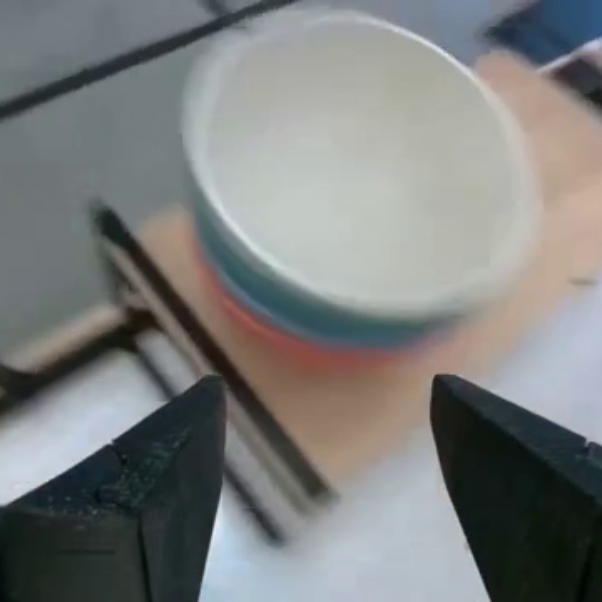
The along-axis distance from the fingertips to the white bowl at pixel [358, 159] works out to 16.8 cm.
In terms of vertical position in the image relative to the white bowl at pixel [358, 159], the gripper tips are further down.
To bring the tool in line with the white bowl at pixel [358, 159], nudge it right.
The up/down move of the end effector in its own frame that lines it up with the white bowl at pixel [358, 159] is 3.3 cm up.
